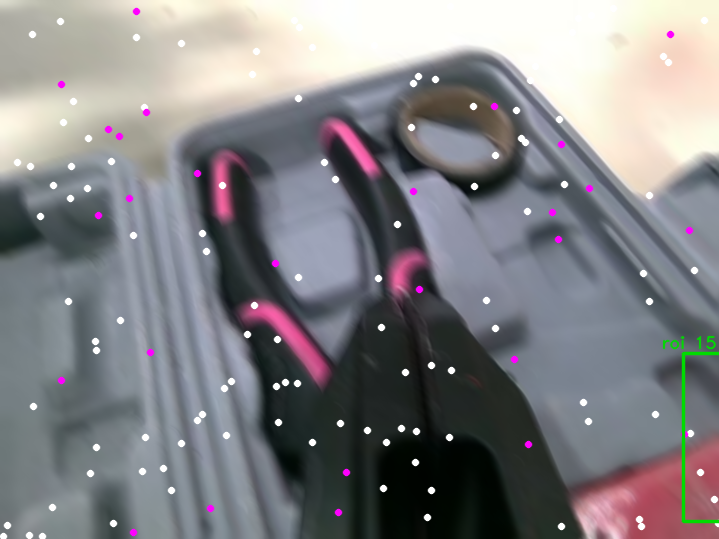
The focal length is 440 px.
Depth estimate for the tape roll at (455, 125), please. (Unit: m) approximately 0.153m
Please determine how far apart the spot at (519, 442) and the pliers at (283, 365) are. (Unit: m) approximately 0.061m
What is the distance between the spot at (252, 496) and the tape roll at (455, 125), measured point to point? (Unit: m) approximately 0.129m
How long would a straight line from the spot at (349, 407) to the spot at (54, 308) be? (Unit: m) approximately 0.105m
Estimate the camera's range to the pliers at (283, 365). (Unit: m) approximately 0.103m
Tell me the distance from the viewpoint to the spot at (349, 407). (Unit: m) approximately 0.061m
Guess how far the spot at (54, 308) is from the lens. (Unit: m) approximately 0.122m
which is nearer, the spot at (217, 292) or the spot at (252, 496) the spot at (252, 496)
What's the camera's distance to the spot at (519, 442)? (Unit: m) approximately 0.057m
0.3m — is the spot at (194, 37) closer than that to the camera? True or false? true
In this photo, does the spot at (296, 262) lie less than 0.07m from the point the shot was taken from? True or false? false
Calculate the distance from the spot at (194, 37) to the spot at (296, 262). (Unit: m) approximately 0.141m
